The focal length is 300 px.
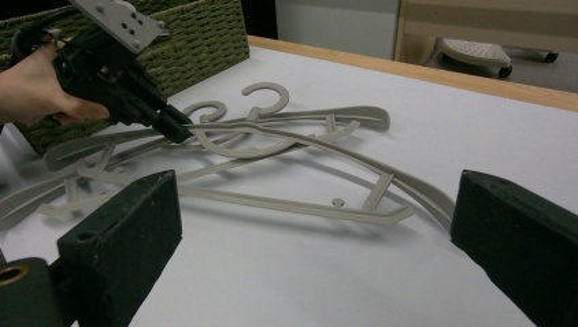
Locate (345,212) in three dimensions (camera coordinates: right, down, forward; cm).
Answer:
(4.6, 4.0, 24.1)

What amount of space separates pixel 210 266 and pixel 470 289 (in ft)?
0.633

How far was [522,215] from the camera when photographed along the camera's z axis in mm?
70

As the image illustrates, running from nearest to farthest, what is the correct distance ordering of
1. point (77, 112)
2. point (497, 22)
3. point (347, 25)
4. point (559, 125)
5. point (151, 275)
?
1. point (151, 275)
2. point (77, 112)
3. point (559, 125)
4. point (497, 22)
5. point (347, 25)

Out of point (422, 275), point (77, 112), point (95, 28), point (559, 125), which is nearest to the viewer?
point (422, 275)

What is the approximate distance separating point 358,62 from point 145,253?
515 mm

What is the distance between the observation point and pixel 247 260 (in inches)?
9.50

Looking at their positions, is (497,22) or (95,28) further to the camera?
(497,22)

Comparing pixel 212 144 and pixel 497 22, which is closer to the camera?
pixel 212 144

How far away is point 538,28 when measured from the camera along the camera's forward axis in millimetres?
1117

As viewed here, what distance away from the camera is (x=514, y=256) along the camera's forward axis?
7.4cm

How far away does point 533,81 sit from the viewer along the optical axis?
1.533 metres

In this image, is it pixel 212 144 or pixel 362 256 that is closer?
pixel 362 256

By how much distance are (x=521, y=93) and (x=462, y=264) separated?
32.1cm

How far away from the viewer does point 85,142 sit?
1.166 feet

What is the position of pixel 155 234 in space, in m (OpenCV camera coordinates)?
(-0.035, 0.018, 0.077)

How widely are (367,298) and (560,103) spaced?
38.8 centimetres

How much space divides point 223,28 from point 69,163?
1.058 ft

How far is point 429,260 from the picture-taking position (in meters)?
0.225

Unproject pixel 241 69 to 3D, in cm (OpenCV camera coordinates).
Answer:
(-8.6, -17.3, 54.2)

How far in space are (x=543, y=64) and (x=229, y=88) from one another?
1.960 m

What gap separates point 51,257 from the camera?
0.858 ft

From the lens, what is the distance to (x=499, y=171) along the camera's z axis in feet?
0.938
